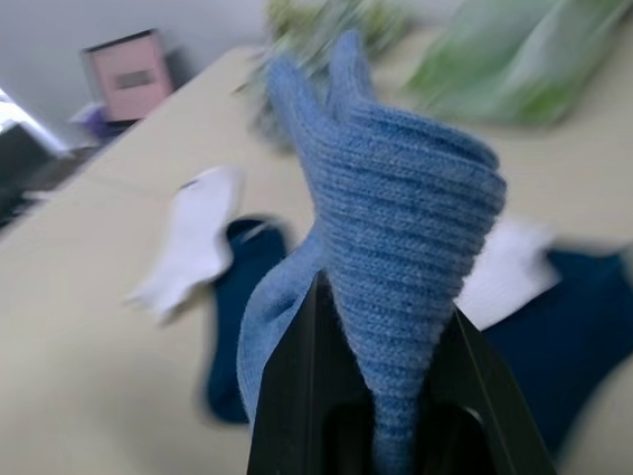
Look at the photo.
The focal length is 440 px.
Could you work out the distance between the blue fabric at (391, 220) and pixel (515, 397)? A rough figure will do. Spell it out.
Answer: one inch
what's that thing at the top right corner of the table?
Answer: it's something blurry and green that looks wrapped in clear plastic.
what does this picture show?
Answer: a gripper holding a light blue knit sock over a table with a few other socks on it.
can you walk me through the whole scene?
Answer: a dark gripper is holding a ribbed light blue sock up close to the camera, above a beige table. white and dark blue socks lie on the table behind it, out of focus. farther back there's some greenery, something green that looks wrapped in plastic, and a pink boxy object with a dark edge near the wall.
What distance separates the blue fabric at (391, 220) from the camera? A rough figure will do. Spell it out.
Answer: two inches
